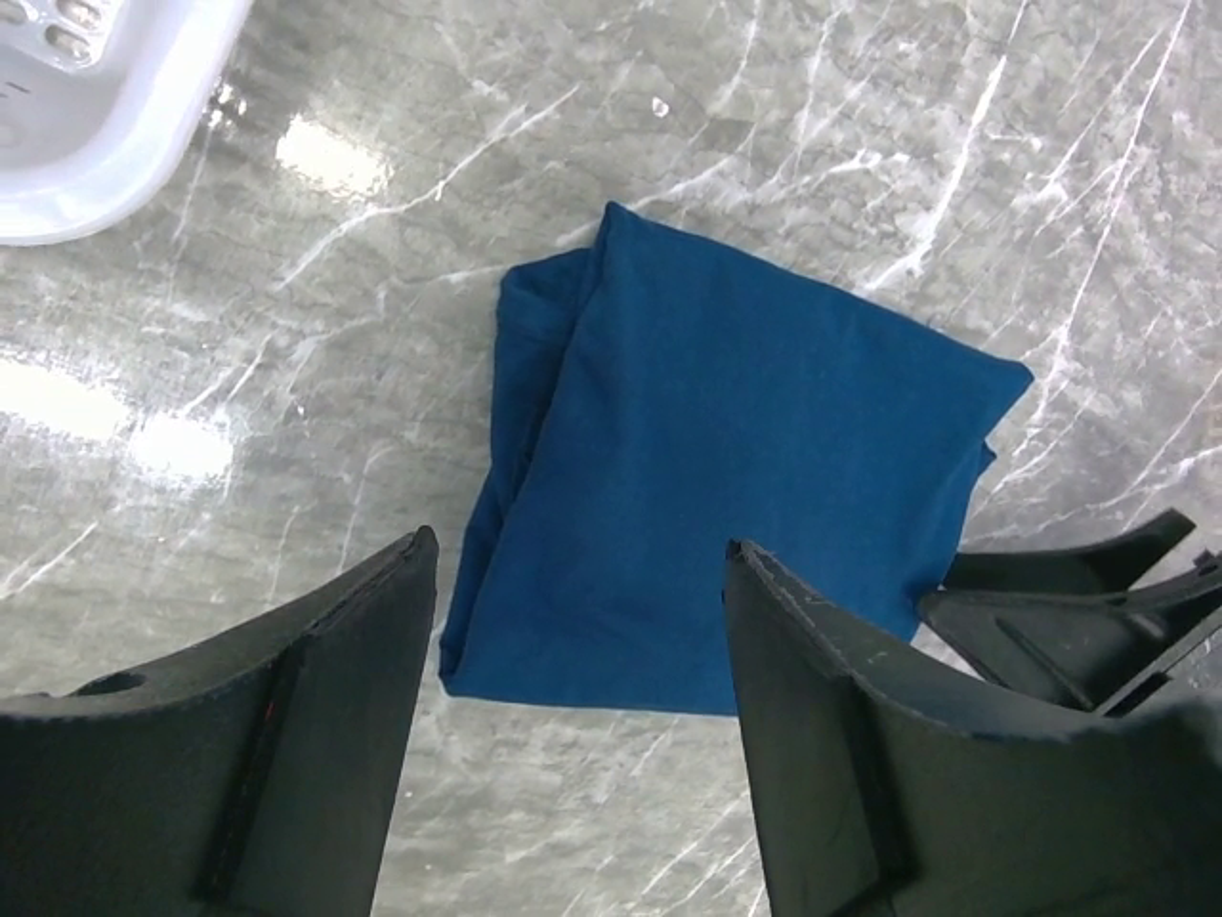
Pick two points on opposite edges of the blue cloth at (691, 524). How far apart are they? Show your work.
Physical size ~ 20.3 cm
Endpoints: (622, 707), (788, 273)
Size in the image = sqrt((788 - 622)**2 + (707 - 273)**2) = 465 px
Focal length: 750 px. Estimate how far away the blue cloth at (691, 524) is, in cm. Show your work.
Depth = focal length * physical size / size in the image = 750 * 20.3 / 465 = 32.7 cm
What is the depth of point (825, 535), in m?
0.343
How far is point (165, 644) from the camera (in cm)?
28.2
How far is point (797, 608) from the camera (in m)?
0.104
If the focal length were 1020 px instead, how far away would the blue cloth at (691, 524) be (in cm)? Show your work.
Depth = focal length * physical size / size in the image = 1020 * 20.3 / 465 = 44.5 cm
